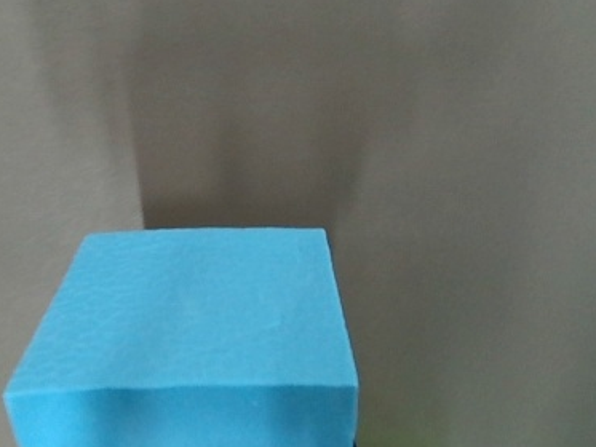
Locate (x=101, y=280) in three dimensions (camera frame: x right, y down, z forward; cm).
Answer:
(-4.1, 1.2, 12.7)

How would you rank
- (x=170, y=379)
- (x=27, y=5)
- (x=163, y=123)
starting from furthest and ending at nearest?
(x=163, y=123) → (x=27, y=5) → (x=170, y=379)

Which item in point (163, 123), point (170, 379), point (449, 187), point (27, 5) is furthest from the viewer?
point (449, 187)

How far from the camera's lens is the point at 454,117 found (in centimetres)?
19.3

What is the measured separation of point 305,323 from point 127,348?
3.2 cm

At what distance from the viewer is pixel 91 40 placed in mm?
168

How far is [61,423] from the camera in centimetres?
10.0

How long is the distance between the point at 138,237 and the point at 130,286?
0.074ft

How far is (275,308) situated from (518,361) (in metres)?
0.154

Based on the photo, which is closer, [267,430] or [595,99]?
[267,430]

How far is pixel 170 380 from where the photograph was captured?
0.099 m

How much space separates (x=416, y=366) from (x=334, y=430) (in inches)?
5.37

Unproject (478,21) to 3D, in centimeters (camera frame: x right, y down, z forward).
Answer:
(5.2, -5.9, 18.0)

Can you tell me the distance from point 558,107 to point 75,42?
0.481ft

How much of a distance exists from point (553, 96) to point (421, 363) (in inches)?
4.12

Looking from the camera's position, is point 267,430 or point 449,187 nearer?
point 267,430

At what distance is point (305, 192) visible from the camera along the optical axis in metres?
0.197

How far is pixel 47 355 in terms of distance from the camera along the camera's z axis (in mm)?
104

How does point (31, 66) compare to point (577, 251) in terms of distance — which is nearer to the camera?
point (31, 66)

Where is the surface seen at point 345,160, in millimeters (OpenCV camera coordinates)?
(15, -20, 194)

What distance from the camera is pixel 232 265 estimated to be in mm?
132

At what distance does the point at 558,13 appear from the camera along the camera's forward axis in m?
0.182

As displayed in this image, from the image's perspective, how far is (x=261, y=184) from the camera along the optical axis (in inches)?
7.66
